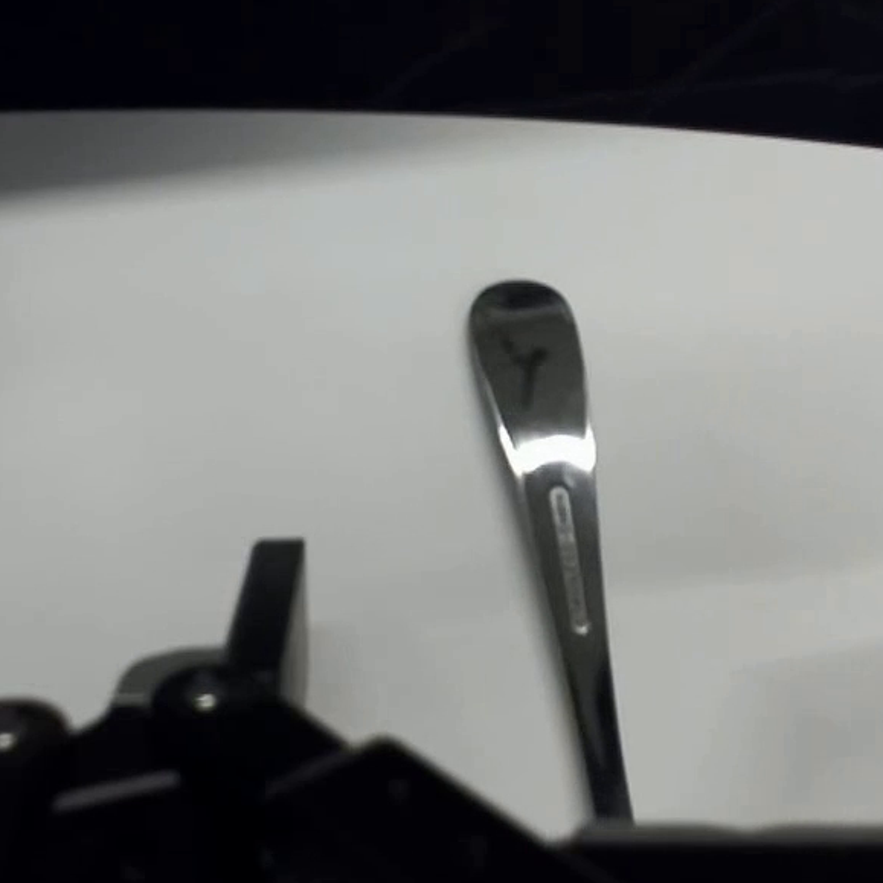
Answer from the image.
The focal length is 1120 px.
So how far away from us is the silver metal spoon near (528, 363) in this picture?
19.6 cm

